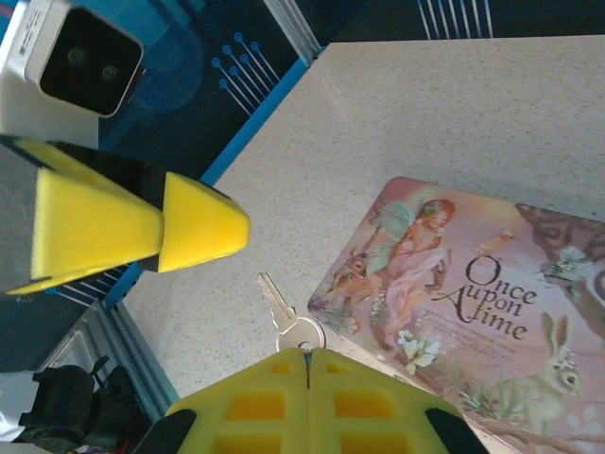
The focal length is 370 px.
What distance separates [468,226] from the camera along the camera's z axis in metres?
0.331

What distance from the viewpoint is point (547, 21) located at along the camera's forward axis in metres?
0.494

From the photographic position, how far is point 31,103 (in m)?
0.164

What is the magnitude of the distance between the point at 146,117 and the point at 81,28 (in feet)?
2.001

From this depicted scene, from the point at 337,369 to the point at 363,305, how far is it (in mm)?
271

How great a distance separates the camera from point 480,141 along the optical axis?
1.563 feet

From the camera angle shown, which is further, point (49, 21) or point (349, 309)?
point (349, 309)

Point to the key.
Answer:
(289,317)

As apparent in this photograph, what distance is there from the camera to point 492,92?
0.507 m

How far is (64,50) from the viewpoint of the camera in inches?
6.17

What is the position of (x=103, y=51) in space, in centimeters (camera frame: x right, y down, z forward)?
(-9.3, -8.4, 17.1)

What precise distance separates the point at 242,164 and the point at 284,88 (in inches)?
9.35

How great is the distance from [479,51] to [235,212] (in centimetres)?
54.7

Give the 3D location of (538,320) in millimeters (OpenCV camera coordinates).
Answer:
(170, 65, 265)

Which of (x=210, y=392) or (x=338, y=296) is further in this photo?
(x=338, y=296)

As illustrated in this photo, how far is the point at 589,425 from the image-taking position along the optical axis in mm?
223

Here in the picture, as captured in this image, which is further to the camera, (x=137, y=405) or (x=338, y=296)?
(x=137, y=405)

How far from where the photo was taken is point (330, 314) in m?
0.357
